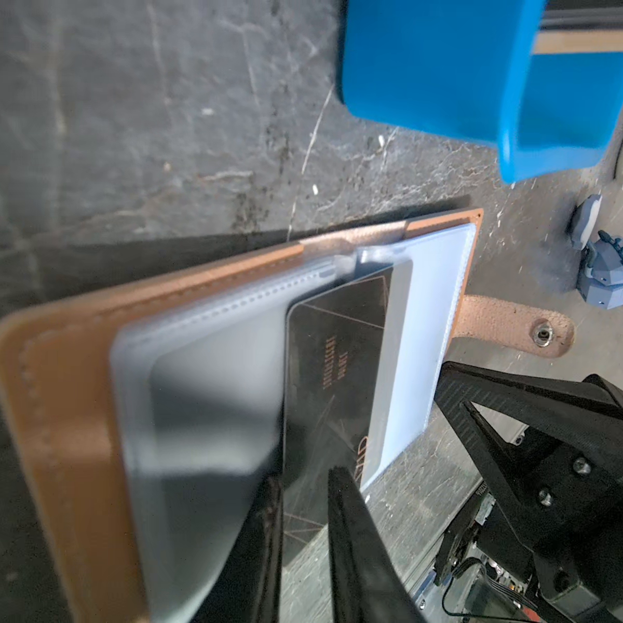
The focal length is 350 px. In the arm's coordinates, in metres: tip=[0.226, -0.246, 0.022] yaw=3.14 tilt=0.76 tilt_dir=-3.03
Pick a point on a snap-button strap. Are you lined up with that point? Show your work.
Snap-button strap: pixel (510, 323)
Going straight down, the gripper lands at: (292, 486)
Gap right in the picture ≈ 0.126 m
Gap up in the picture ≈ 0.008 m
Picture right, in the arm's axes = (cos(yaw), sin(yaw)) = (cos(3.14), sin(3.14)) = (-1.000, 0.002)
Picture up, in the arm's axes = (-sin(yaw), cos(yaw)) = (-0.002, -1.000)
Move = gap right × picture right + gap up × picture up = 0.126 × (-1.000, 0.002) + 0.008 × (-0.002, -1.000) = (-0.126, -0.008) m
New position = tip + move = (0.226, -0.246) + (-0.126, -0.008) = (0.100, -0.254) m
Distance to move = √((-0.126)² + (-0.008)²) = 0.126 m
Lined up (within 0.02 m)? 0.126 ≥ 0.02, so no
